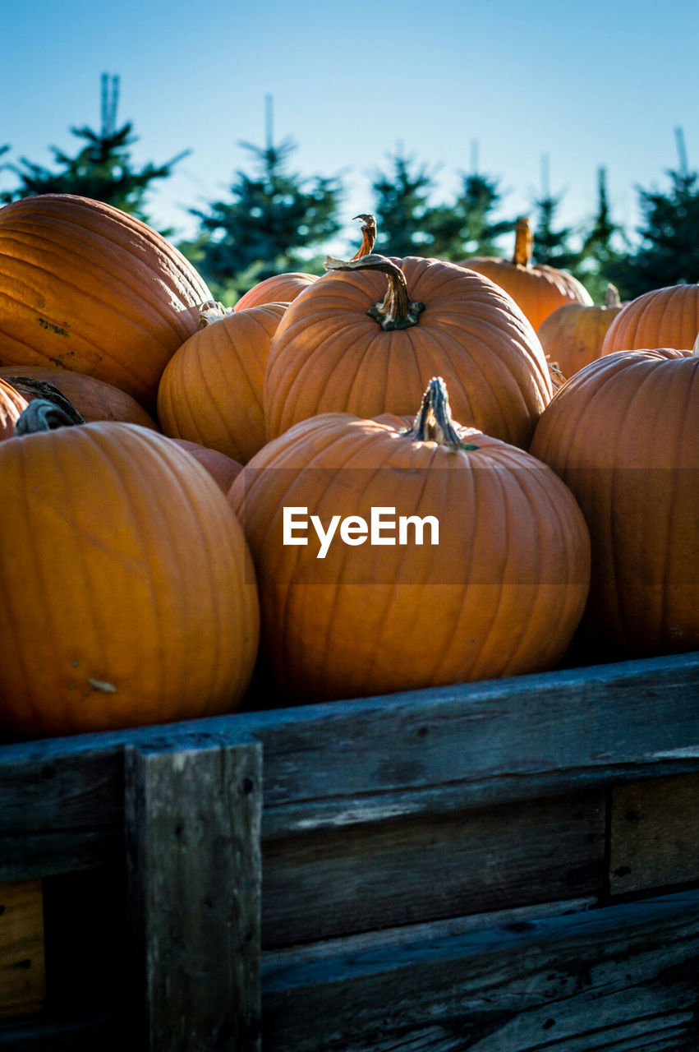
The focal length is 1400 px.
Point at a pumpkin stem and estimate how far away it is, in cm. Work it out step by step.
Pixel: (394, 295)
Edge pixels: (331, 256), (416, 324)
Apparent span = sqrt((416 - 331)^2 + (324 - 256)^2) = 109 px
Actual span: about 11.1 cm
Distance from the camera = focal length * actual span / apparent span = 1400 * 11.1 / 109 = 142.6 cm
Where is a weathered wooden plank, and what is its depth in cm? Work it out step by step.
Pixel: (432, 868)
Edge pixels: (265, 897), (602, 840)
Apparent span = sqrt((602 - 265)^2 + (897 - 840)^2) = 342 px
Actual span: about 26.8 cm
Distance from the camera = focal length * actual span / apparent span = 1400 * 26.8 / 342 = 109.7 cm
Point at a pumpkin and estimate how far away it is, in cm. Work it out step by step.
Pixel: (409, 585)
Edge pixels: (248, 537), (586, 575)
Apparent span = sqrt((586 - 248)^2 + (575 - 537)^2) = 340 px
Actual span: about 29.3 cm
Distance from the camera = focal length * actual span / apparent span = 1400 * 29.3 / 340 = 120.6 cm
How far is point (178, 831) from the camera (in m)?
0.957
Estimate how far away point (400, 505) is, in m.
1.185
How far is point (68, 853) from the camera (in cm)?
96.6
